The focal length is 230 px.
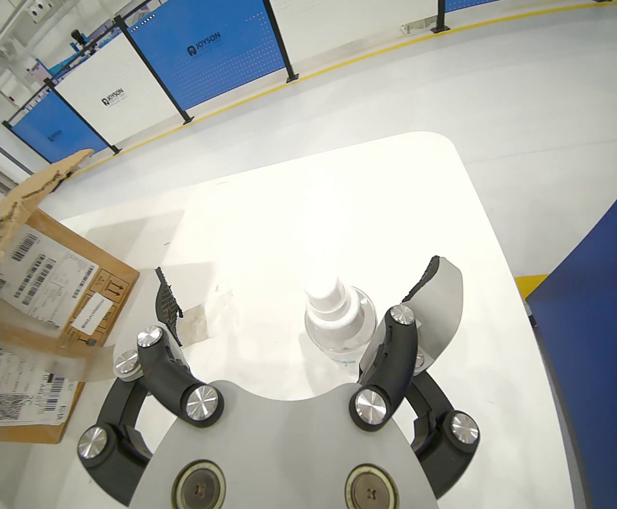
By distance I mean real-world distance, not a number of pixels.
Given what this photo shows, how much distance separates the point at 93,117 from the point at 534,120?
4486 mm

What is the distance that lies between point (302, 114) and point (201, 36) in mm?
1415

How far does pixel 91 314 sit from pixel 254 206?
0.888ft

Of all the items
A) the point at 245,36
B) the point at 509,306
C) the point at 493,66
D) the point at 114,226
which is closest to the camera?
the point at 509,306

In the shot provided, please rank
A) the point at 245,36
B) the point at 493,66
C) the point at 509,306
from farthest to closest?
the point at 245,36
the point at 493,66
the point at 509,306

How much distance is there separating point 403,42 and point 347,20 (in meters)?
0.554

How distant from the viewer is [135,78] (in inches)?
98.91

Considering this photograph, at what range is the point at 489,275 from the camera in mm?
201

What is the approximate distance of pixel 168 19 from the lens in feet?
6.699

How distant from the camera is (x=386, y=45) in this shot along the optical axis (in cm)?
206.9

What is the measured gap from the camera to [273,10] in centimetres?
193.9

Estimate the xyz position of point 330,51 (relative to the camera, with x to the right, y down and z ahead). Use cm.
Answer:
(35.5, -194.9, 218.9)

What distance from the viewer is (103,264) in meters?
0.328

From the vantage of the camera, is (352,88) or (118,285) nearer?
(118,285)

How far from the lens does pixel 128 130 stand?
10.076 ft

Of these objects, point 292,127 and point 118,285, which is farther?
point 292,127

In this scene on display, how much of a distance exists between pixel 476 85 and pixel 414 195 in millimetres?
1761

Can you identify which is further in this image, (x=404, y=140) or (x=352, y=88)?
(x=352, y=88)

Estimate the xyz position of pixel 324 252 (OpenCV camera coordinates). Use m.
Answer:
(0.034, 0.006, 0.279)

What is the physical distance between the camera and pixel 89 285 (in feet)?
1.018

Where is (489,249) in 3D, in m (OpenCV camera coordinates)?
(0.189, 0.001, 0.213)

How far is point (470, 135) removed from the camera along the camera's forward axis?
113.9cm

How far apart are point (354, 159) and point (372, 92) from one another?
177.8 centimetres
